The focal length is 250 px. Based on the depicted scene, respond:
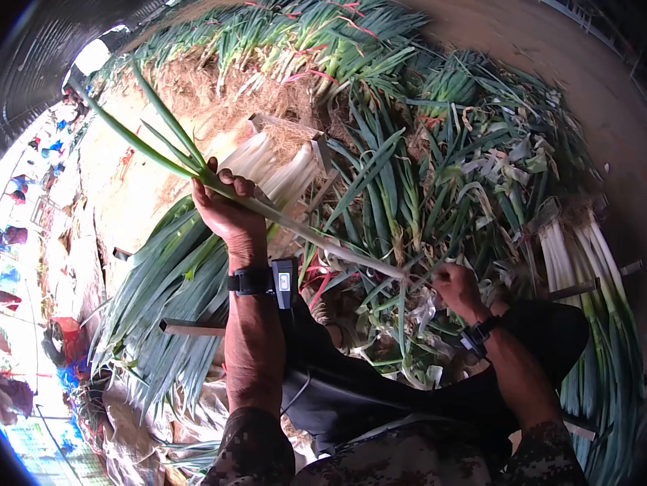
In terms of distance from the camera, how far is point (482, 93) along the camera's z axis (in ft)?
3.035

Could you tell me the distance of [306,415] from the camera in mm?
360

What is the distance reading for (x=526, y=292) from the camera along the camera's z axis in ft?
1.819

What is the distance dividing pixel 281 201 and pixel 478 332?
22.65 inches

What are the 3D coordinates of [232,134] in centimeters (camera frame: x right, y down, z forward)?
(-52.0, -61.0, 124.5)

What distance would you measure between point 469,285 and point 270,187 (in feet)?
1.793

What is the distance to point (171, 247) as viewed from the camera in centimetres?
57.6

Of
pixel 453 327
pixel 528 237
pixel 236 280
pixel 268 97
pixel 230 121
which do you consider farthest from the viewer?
pixel 230 121

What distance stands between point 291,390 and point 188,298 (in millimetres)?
351

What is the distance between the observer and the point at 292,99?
1.038 meters

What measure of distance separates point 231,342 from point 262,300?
7.7cm

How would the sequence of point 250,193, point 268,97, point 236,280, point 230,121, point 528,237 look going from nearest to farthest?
point 236,280
point 250,193
point 528,237
point 268,97
point 230,121

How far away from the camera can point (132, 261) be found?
21.21 inches

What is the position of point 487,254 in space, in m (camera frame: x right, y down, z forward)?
(0.565, 0.041, 0.724)

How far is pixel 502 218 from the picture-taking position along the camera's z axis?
71.6 centimetres

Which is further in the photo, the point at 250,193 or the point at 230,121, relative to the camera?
the point at 230,121

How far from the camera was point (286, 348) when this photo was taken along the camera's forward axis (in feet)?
1.137

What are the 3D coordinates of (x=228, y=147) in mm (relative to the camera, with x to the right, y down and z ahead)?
(-521, -520, 1215)

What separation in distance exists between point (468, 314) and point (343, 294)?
0.520 meters

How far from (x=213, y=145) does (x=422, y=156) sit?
1.120 m

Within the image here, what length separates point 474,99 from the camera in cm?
88.4

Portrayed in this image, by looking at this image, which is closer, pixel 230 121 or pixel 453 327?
pixel 453 327

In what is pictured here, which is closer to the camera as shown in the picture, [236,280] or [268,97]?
[236,280]
